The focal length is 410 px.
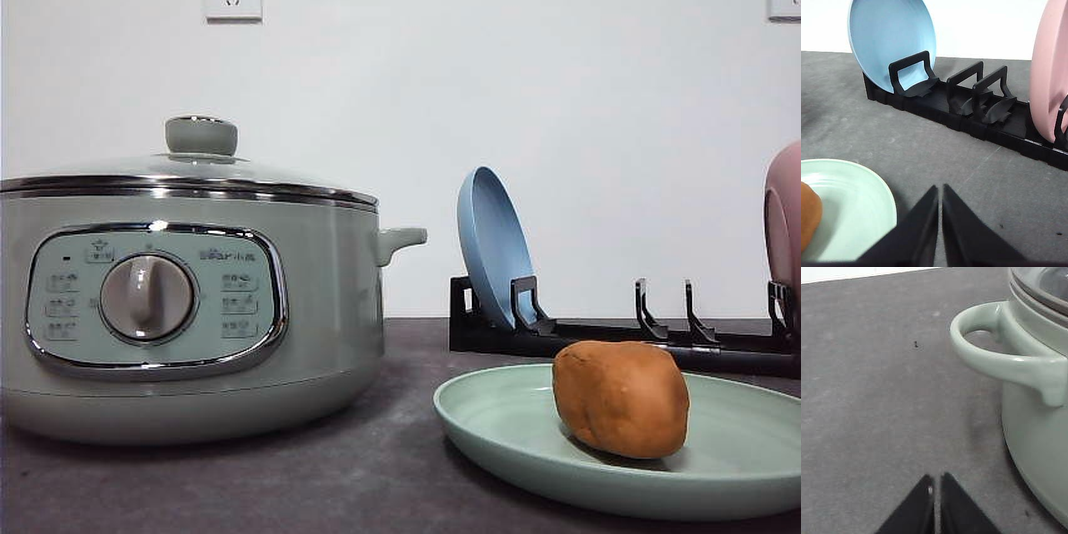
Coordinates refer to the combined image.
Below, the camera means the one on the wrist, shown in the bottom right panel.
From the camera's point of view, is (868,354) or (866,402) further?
(868,354)

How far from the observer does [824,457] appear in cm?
33.1

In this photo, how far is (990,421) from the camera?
34.3 centimetres

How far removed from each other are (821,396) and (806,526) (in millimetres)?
162

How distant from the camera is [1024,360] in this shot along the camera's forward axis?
0.576 ft

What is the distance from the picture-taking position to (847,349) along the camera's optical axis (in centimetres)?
49.2

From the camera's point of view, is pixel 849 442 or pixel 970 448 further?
pixel 849 442

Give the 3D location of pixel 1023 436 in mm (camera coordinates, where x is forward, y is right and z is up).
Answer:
(235, 52, -20)

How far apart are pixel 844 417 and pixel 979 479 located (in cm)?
14.7

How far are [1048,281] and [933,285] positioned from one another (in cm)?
42.1

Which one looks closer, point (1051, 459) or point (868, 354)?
point (1051, 459)

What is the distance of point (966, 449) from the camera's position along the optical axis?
319 millimetres

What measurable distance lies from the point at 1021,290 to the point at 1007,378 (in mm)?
53

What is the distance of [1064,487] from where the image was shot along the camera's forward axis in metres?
0.208

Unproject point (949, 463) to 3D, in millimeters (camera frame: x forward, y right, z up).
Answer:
(308, 11, -48)

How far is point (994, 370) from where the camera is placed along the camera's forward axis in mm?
182

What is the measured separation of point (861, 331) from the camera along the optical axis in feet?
1.746
